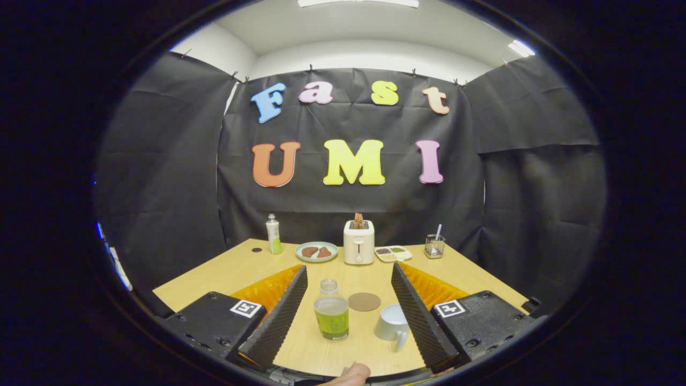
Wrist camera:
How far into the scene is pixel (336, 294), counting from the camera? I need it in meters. 0.22 m.
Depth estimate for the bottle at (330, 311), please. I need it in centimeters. 20 cm.
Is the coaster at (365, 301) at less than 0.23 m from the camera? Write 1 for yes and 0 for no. 0
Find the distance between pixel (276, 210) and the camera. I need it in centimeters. 95 cm.
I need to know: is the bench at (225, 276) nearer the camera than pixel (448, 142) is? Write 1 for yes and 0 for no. 1
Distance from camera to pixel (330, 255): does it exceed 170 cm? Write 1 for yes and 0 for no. 0
